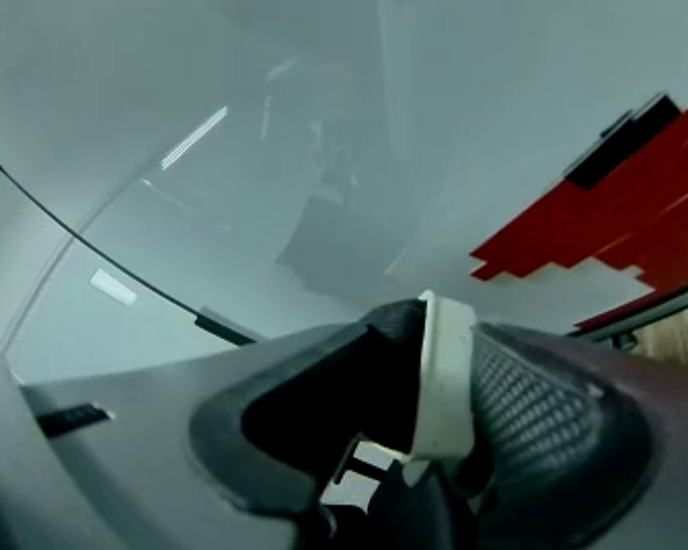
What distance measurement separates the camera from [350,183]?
0.315 feet

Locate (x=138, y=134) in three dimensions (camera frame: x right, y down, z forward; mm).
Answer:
(-91, -53, 117)

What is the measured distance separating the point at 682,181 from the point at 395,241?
97 mm

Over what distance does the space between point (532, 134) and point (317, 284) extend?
0.473 ft

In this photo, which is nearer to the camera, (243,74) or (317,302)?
(243,74)

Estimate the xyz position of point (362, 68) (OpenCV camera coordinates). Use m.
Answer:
(0.002, -0.045, 0.058)

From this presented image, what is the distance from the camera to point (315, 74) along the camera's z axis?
64mm

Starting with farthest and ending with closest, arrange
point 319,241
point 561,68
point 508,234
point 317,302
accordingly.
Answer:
point 317,302
point 319,241
point 508,234
point 561,68

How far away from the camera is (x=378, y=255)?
0.130 metres

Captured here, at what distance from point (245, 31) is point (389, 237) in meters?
0.082

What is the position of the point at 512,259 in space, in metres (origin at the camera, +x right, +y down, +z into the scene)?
(0.061, -0.003, 0.104)

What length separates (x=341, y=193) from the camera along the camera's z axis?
0.102m

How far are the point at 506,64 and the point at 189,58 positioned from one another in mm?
84

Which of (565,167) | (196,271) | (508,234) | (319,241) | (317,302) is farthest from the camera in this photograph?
(196,271)

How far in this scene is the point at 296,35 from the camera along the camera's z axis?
0.056 metres

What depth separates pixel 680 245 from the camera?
67 mm

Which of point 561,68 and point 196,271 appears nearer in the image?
point 561,68

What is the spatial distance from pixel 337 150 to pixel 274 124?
0.021 m

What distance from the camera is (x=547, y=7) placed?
32 mm

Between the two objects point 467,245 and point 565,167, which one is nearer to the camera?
point 565,167

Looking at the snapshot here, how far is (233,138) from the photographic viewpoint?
9.6 centimetres

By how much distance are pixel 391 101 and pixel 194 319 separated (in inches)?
19.71

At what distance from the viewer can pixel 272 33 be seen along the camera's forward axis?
5.7 cm
